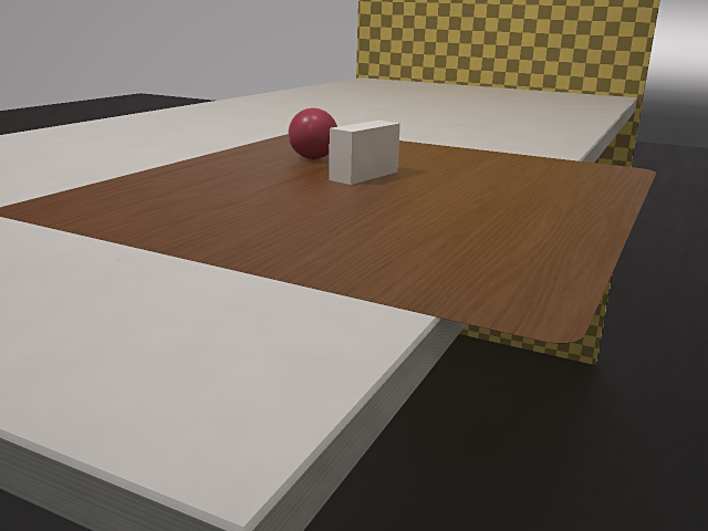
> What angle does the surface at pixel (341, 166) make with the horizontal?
90 deg
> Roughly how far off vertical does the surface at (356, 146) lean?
0 deg
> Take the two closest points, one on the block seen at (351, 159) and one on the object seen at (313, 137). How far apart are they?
5 cm
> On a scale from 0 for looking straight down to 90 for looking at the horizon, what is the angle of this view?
69 deg
